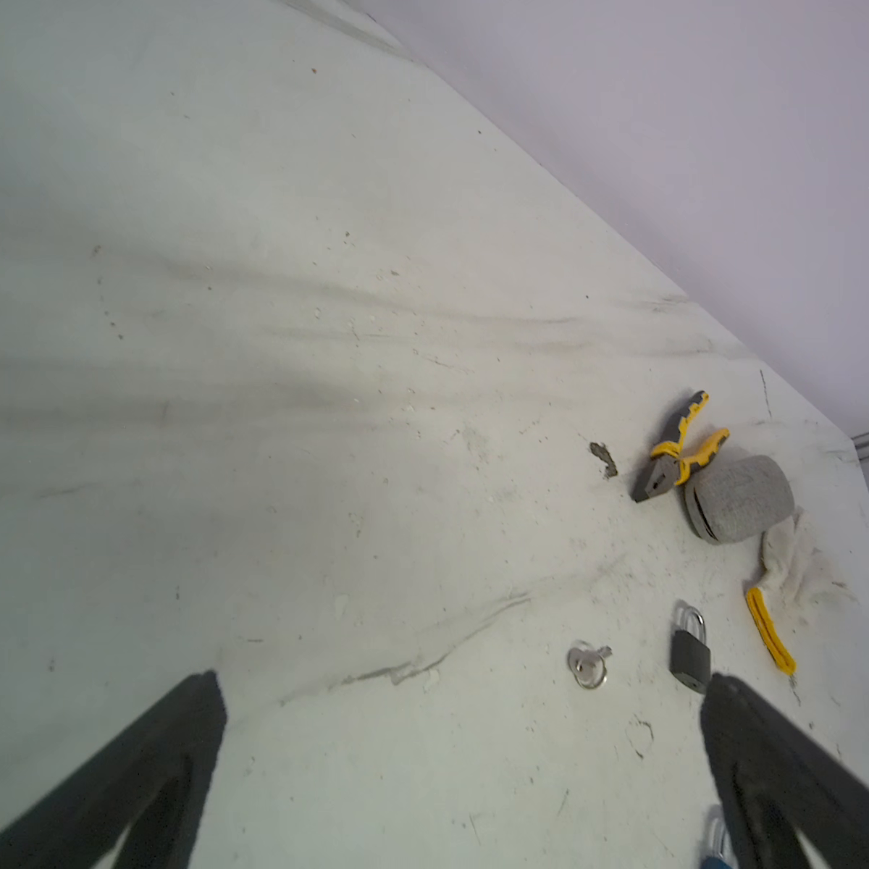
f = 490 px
### If this photo were mirrored horizontally, on which side of the gripper would the padlock at (x=690, y=659) appear, left or right? Format: JSON
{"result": "left"}

### Swiping the grey pouch at (x=738, y=496) toward the gripper: left or right, from the camera's view? Format: JSON
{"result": "left"}

### If the arm reached for the image centre instead of the grey pouch at (x=738, y=496), which way would it need to shift to reach the grey pouch at (x=738, y=496), right or left? Format: JSON
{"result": "right"}

